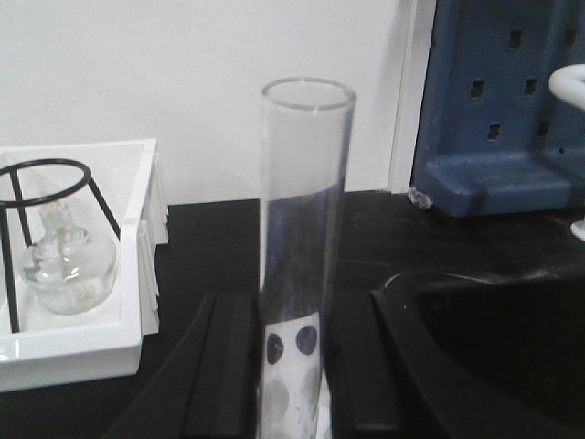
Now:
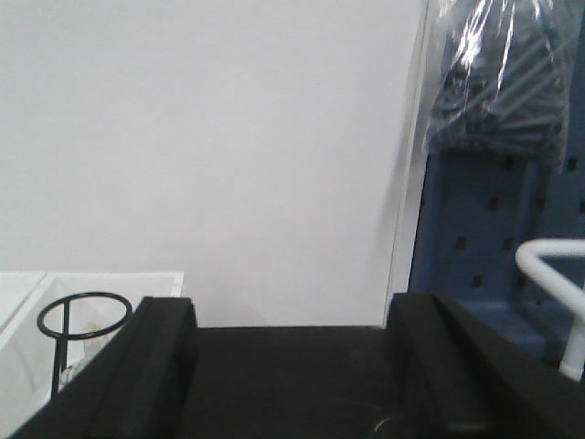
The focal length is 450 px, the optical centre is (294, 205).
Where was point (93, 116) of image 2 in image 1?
out of view
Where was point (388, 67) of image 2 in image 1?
out of view
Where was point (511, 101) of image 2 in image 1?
out of view
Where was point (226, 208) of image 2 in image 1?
[198, 62]
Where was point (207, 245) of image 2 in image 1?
[181, 109]
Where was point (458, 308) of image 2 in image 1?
on the gripper
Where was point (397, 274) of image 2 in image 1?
[403, 132]
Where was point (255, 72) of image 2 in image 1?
out of view
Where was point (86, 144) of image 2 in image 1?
out of view
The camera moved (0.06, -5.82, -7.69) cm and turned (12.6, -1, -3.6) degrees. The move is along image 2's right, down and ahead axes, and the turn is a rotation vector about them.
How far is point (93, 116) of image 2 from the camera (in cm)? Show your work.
In image 1: out of view, so can't triangulate
Depth ≈ 56.1 cm
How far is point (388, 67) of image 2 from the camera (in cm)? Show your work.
In image 1: out of view, so can't triangulate
Depth ≈ 58.7 cm
